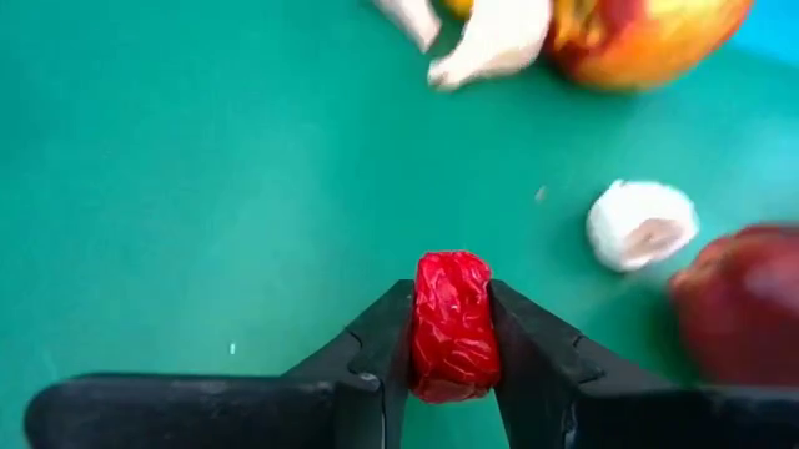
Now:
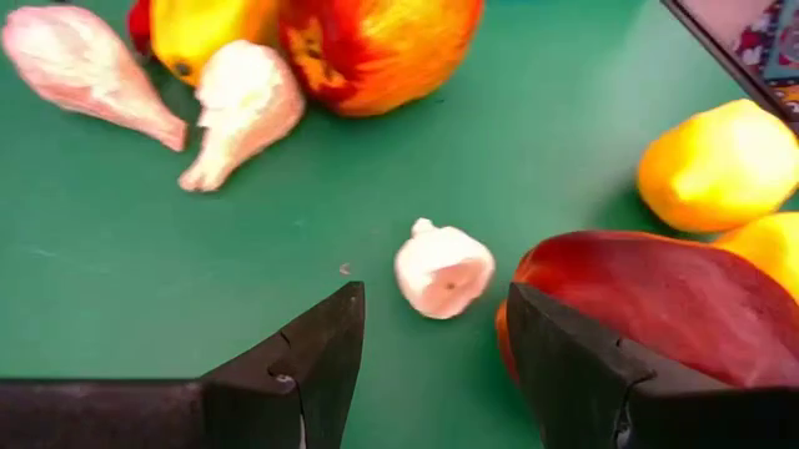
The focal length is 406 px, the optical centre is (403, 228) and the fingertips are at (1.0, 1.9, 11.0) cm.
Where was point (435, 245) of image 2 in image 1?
[648, 198]
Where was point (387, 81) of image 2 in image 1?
[640, 51]
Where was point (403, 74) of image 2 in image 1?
[653, 52]
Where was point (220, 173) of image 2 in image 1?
[465, 77]
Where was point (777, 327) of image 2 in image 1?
out of view
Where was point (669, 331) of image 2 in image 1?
out of view
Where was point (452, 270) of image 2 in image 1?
[660, 223]
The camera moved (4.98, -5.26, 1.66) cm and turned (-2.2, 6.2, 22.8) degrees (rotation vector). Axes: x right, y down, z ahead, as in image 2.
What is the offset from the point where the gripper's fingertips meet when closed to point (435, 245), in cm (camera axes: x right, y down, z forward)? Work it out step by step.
Same point in image 1: (648, 198)
Lens distortion: small
With the camera's turn undone = (648, 198) rotated by (2.2, -6.2, -22.8) degrees = (563, 105)
Parallax in y = 105 - 245 = -140 px
Pixels from centre = 105 - 228 = -123 px
Depth = (focal length * move down - pixels from centre * move ahead) / parallax = (406 * (-5.26) - (-123) * 1.66) / (-140) = (-2135.56 - (-204.18)) / (-140) = -1931.38 / (-140) = 13.8 cm
Right of the camera = (x - centre x) * depth / focal length = (435 - 403) * 13.8 / 406 = 1.1 cm
Down from the camera = (y - centre y) * depth / focal length = (245 - 228) * 13.8 / 406 = 0.6 cm
Offset = (right, down, depth) - fingertips = (1.1, 0.6, 13.8) - (1.0, 1.9, 11.0) = (0.1, -1.3, 2.8) cm
Between the fingers? no
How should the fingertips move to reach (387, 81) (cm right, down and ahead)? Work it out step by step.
Same point in image 1: (640, 51)
Lens distortion: small
With the camera's turn undone = (640, 51) rotated by (2.2, -6.2, -22.8) degrees = (504, -27)
Parallax in x = 504 - 387 = 117 px
Pixels from centre = 504 - 403 = 101 px
Depth = (focal length * move right - pixels from centre * move ahead) / parallax = (406 * 4.98 - 101 * 1.66) / 117 = (2021.88 - 167.66) / 117 = 1854.22 / 117 = 15.8 cm
Right of the camera = (x - centre x) * depth / focal length = (387 - 403) * 15.8 / 406 = -0.6 cm
Down from the camera = (y - centre y) * depth / focal length = (81 - 228) * 15.8 / 406 = -5.7 cm
Offset = (right, down, depth) - fingertips = (-0.6, -5.7, 15.8) - (1.0, 1.9, 11.0) = (-1.6, -7.6, 4.8) cm
Between the fingers? no
